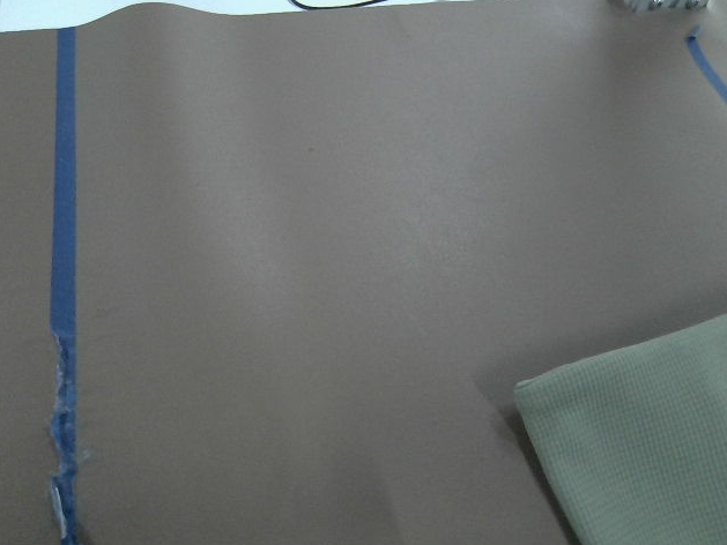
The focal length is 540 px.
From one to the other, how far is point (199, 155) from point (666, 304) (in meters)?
0.244

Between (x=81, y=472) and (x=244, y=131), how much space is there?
7.08 inches

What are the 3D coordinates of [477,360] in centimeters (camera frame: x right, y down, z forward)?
(5.0, 3.9, 23.5)

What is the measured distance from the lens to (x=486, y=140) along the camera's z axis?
1.000ft

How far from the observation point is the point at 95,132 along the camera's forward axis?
0.908ft

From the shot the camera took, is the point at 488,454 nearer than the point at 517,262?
Yes

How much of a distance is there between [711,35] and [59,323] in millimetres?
452

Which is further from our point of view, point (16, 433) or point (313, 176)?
point (313, 176)

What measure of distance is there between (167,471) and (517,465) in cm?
13.5

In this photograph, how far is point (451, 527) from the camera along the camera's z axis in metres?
0.200

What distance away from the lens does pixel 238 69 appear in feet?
1.022

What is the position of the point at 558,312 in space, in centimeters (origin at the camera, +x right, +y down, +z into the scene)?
(9.2, 1.9, 25.2)

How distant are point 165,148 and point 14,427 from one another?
0.147 m

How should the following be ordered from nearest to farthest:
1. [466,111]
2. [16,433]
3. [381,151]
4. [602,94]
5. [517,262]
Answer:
[16,433] < [517,262] < [381,151] < [466,111] < [602,94]

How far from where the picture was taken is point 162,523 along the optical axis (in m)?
0.191

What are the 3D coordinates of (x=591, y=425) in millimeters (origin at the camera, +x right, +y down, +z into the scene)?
(95, 64, 224)

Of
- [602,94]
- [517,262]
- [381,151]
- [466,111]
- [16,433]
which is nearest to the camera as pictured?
[16,433]

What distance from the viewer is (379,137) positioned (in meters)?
0.297

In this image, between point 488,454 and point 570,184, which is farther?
point 570,184

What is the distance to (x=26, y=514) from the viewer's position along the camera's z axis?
0.187 m

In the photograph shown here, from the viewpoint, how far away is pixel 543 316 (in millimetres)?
250

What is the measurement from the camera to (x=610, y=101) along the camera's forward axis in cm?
33.4

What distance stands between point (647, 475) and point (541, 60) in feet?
0.836
